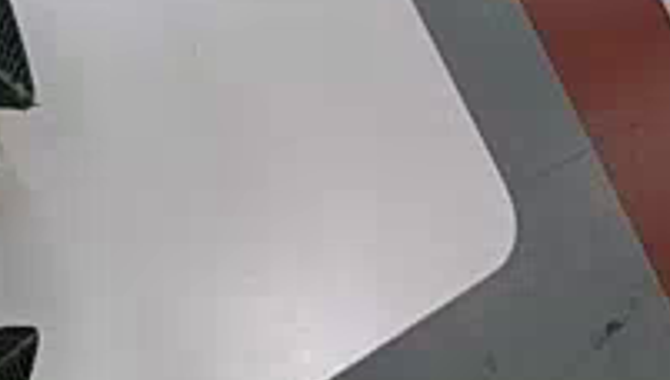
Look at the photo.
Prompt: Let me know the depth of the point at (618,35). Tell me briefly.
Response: About 233.8 cm from the camera.

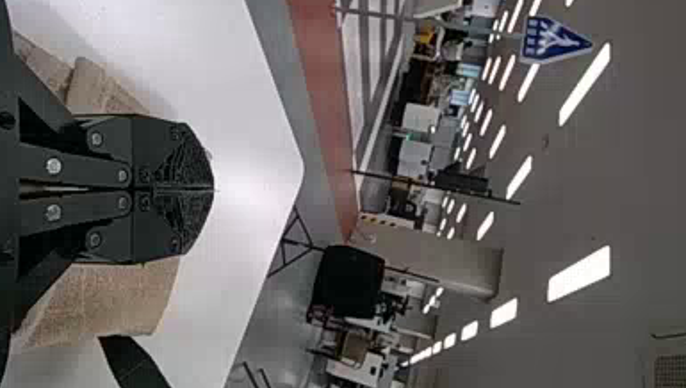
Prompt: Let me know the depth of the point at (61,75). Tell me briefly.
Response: About 23.3 cm from the camera.

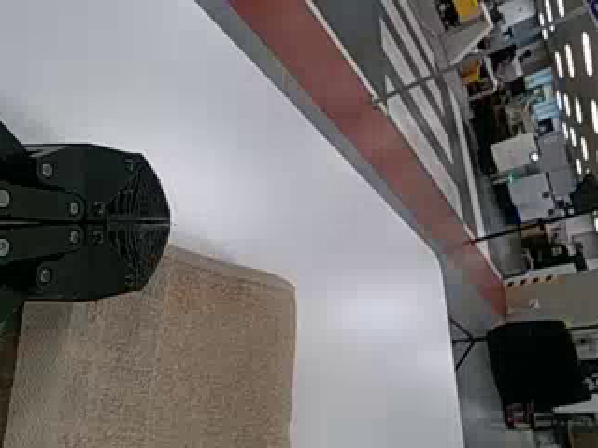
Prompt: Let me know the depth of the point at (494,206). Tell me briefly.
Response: About 753.4 cm from the camera.

